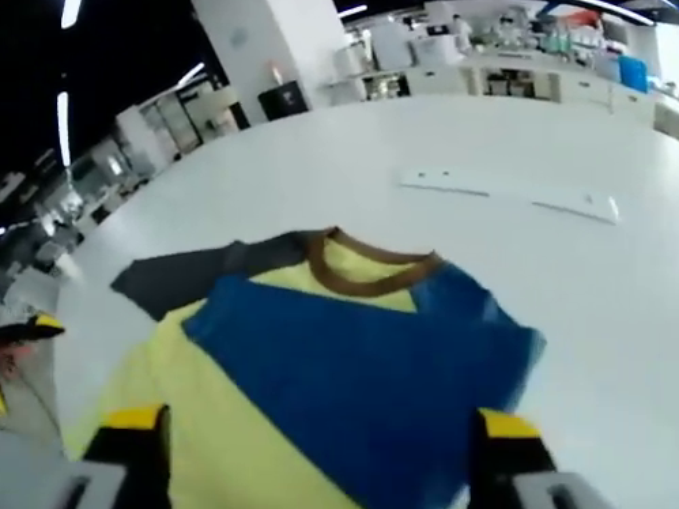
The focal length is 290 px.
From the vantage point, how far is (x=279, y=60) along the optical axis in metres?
2.215

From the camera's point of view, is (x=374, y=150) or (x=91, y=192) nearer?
(x=374, y=150)

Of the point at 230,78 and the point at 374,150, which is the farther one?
the point at 230,78

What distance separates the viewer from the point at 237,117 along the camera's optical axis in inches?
120.94

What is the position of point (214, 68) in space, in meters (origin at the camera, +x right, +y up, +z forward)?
(-1.362, 2.179, 2.538)

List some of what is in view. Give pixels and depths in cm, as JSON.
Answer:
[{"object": "brown collar", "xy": [363, 270], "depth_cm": 26.4}, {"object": "thin white strip", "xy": [506, 193], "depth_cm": 29.8}]

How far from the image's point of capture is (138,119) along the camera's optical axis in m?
4.339

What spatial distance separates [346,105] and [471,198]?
84.6 cm

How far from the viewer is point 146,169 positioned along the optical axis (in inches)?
181.25

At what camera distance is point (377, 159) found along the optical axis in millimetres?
470

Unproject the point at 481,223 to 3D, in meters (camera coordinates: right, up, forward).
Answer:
(0.148, 0.034, 0.273)

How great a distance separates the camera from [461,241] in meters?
0.262

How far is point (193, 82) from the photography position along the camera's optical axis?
467.7cm

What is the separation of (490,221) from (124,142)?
6.451 m

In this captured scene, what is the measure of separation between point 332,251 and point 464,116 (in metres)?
0.500

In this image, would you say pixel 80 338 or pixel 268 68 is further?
pixel 268 68

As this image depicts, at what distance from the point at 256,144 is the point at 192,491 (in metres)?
0.962

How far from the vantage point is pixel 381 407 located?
0.520 feet
